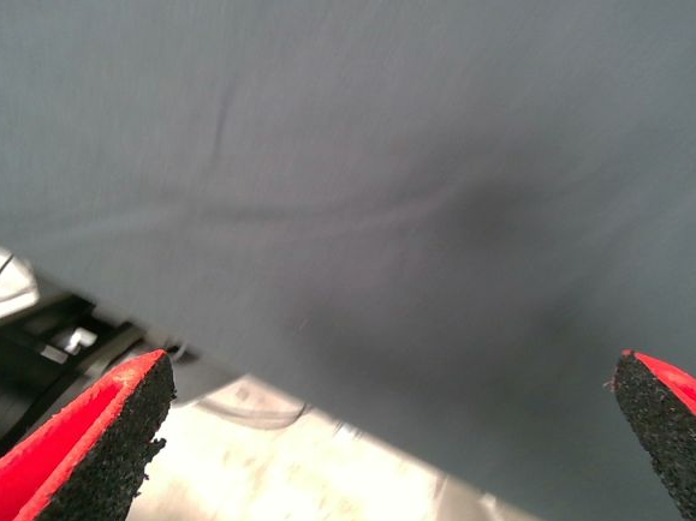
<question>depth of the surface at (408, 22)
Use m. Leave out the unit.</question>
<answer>0.141</answer>
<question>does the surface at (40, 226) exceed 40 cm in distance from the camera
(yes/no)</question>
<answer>No.</answer>
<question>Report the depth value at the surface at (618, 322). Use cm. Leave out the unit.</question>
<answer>17.0</answer>
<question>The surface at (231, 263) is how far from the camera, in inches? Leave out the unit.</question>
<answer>7.1</answer>
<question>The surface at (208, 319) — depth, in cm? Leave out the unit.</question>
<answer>19.0</answer>
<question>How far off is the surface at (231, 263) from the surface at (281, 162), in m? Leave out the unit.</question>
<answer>0.045</answer>
